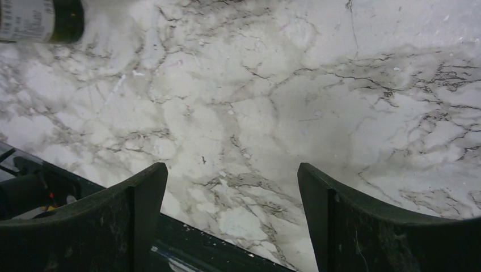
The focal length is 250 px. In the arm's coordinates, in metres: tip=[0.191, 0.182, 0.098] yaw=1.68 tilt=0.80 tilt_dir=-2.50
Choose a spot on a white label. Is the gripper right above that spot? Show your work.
White label: at (27, 22)
Spot straight below the gripper: (280, 140)
Gap right in the image: about -0.257 m
Gap up in the image: about 0.118 m
Image right, in the arm's axes = (cos(yaw), sin(yaw)) = (cos(1.68), sin(1.68)) = (-0.109, 0.994)
Image up, in the arm's axes = (-sin(yaw), cos(yaw)) = (-0.994, -0.109)
Move = gap right * image right + gap up * image up = -0.257 * (-0.109, 0.994) + 0.118 * (-0.994, -0.109) = (-0.089, -0.268) m
Target = tip + move = (0.191, 0.182) + (-0.089, -0.268) = (0.102, -0.086) m
Length of the move = sqrt((-0.089)^2 + (-0.268)^2) = 0.282 m
Lined up (within 0.02 m)? 0.282 >= 0.02, so no
